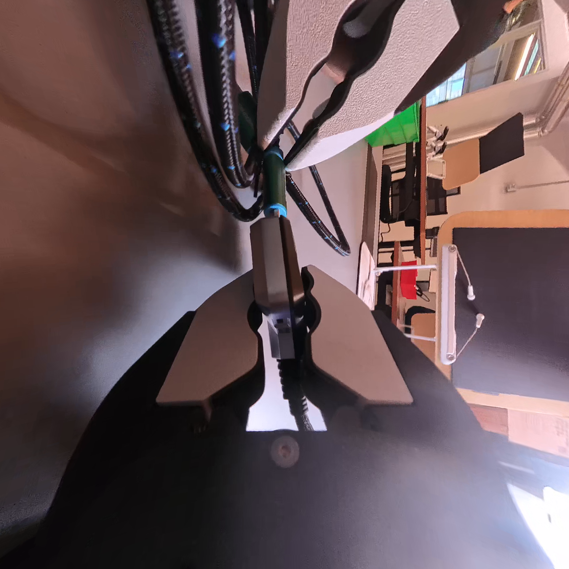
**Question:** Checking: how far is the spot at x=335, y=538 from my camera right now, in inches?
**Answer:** 1.5

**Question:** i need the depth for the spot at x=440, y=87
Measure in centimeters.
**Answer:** 440.2

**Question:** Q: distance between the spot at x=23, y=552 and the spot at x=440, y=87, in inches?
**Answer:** 253.2

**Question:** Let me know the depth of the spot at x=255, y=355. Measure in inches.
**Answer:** 3.0

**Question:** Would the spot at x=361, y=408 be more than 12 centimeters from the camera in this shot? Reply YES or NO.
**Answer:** NO

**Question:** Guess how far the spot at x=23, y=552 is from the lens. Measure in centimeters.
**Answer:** 7.7

